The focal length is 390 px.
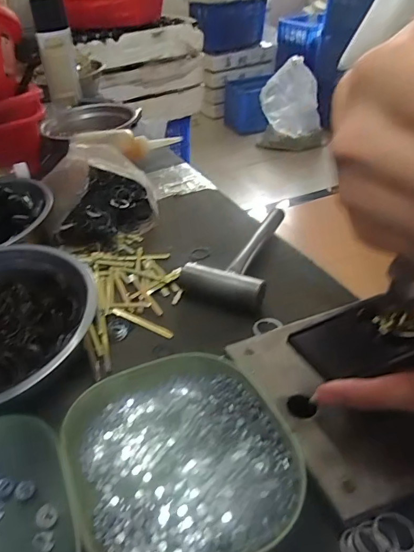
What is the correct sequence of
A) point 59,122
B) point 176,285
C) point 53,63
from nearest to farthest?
1. point 176,285
2. point 59,122
3. point 53,63

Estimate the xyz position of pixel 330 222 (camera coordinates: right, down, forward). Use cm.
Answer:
(61.2, -24.1, 227.2)

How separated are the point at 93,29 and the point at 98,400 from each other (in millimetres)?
1549

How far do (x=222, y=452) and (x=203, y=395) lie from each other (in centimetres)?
4.8

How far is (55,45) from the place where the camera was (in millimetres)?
810

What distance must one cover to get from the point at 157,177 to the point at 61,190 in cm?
17.6

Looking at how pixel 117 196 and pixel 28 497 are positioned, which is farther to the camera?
pixel 117 196

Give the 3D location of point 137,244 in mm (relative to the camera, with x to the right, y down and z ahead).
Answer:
(-90, -34, 487)

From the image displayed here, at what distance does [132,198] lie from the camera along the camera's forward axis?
1.801ft

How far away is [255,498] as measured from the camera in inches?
8.93

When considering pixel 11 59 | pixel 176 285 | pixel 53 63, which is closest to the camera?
pixel 176 285

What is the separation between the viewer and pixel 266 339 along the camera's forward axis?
324 millimetres

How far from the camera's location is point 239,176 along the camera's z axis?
2426mm

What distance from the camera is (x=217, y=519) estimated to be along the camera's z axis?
0.218 metres

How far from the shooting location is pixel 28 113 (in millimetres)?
585

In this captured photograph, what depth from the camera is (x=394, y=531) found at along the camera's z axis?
22.3cm

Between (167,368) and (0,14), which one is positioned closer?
(167,368)

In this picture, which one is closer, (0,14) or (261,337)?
(261,337)

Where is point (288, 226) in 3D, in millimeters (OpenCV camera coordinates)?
(405, -228, 2282)

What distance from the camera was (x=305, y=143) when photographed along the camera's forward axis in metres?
2.720

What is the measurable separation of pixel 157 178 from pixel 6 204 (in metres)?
0.237

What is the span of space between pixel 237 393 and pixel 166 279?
173 mm

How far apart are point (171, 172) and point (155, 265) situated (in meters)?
0.245
